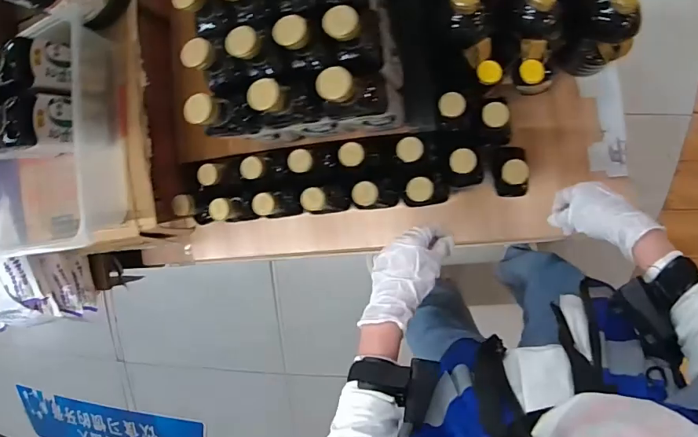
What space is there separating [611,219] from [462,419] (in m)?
0.26

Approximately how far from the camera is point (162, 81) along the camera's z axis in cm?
74.7

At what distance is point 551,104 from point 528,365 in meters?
0.51

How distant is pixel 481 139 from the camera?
67.9cm

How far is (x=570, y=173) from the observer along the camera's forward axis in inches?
31.23

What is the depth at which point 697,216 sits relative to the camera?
131.8 cm

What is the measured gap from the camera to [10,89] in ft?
1.63

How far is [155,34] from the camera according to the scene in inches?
29.49

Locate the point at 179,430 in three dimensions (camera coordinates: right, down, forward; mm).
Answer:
(-760, 933, 1907)

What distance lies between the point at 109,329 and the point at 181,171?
150.9 cm

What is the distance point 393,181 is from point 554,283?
0.39 m

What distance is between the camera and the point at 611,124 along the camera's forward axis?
0.77m

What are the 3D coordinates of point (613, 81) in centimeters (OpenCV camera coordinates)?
(48.1, -25.9, 76.3)

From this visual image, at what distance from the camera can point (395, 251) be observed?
55.2cm

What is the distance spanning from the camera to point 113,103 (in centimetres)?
64.0

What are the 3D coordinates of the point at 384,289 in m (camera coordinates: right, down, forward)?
(0.040, 0.079, 0.535)
